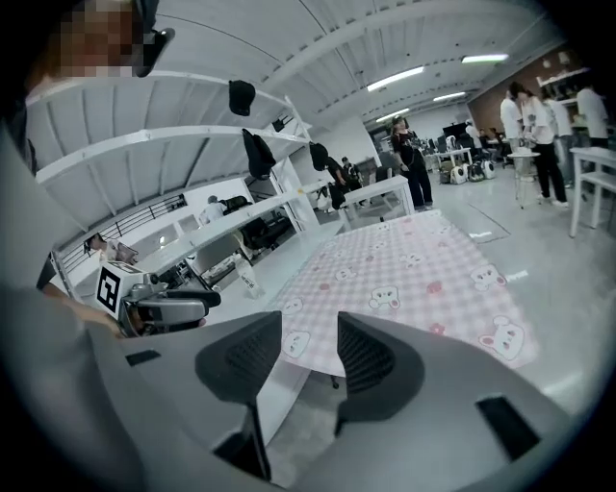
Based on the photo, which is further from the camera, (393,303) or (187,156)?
(187,156)

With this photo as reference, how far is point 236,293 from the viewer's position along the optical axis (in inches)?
31.82

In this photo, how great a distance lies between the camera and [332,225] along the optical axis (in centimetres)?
137.3

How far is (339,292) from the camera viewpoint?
0.448m

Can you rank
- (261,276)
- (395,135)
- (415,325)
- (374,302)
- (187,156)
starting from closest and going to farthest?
1. (415,325)
2. (374,302)
3. (187,156)
4. (261,276)
5. (395,135)

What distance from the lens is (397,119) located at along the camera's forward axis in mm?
1632

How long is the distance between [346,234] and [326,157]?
0.835 metres

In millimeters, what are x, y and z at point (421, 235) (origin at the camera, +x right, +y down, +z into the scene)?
(442, -33, 489)

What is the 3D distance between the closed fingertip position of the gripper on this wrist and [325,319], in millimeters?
310

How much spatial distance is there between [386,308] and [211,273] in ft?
4.294

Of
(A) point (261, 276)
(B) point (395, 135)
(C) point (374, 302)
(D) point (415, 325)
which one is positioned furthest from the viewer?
(B) point (395, 135)

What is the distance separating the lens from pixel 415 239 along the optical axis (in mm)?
490

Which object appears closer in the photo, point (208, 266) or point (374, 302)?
point (374, 302)

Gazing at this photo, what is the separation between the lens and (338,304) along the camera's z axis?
1.323 feet

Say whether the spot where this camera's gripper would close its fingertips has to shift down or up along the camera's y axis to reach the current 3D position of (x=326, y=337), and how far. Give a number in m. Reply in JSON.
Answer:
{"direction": "down", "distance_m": 0.174}

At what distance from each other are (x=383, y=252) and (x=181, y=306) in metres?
0.596

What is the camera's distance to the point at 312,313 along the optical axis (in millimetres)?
412

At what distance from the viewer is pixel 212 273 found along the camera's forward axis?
1.113m

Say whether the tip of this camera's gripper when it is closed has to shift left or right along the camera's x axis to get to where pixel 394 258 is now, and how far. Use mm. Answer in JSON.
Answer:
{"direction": "right", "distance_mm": 307}

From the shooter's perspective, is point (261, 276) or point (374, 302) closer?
point (374, 302)

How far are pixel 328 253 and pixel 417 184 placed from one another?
88.40 inches

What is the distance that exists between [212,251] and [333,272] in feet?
3.189

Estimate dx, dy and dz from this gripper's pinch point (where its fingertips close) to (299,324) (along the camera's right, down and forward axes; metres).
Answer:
(-0.019, 0.180, 0.284)

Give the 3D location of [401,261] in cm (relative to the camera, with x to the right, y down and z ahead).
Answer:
(30.8, 5.9, 43.1)

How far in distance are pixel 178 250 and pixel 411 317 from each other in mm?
633

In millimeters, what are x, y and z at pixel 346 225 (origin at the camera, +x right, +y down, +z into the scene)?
(396, -196, 1468)

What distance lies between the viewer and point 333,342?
0.969 feet
